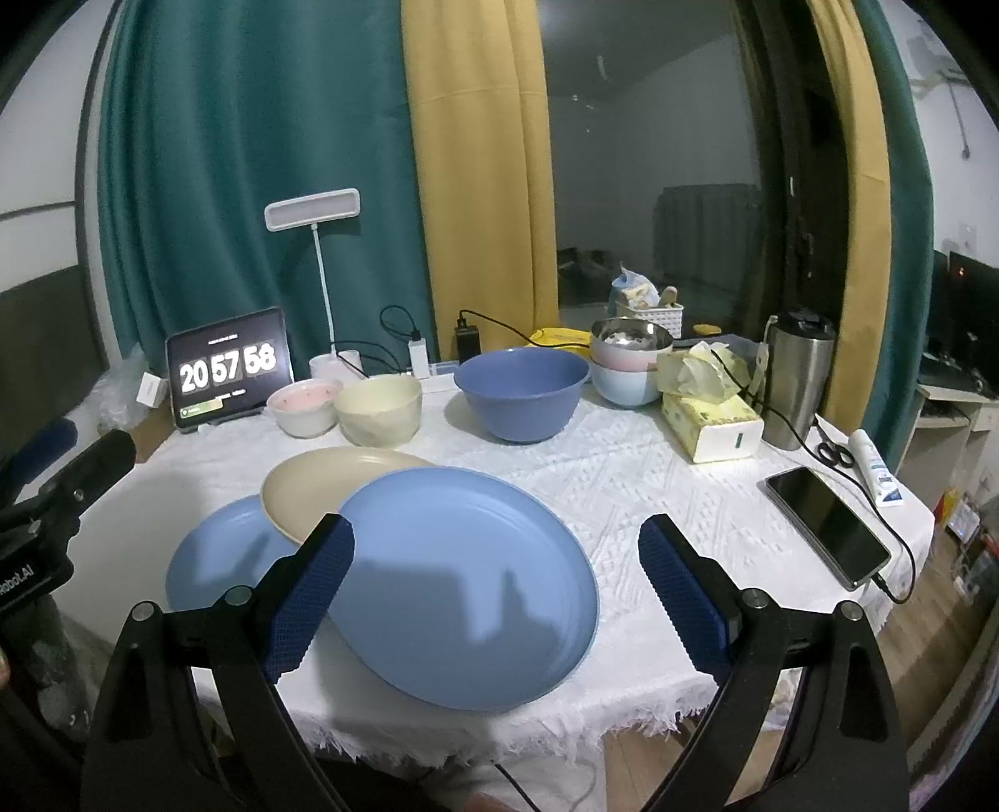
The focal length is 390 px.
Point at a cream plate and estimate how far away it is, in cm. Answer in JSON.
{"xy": [310, 486], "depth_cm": 35.4}
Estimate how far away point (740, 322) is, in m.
1.177
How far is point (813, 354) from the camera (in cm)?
31.4
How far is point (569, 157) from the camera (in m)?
0.781
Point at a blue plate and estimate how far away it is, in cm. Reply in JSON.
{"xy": [466, 599], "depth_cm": 23.9}
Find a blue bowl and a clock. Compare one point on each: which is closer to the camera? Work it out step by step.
Blue bowl: at (518, 410), depth ≈ 41.1 cm
Clock: at (230, 365), depth ≈ 56.4 cm
Comparison: 41.1 < 56.4
Answer: blue bowl
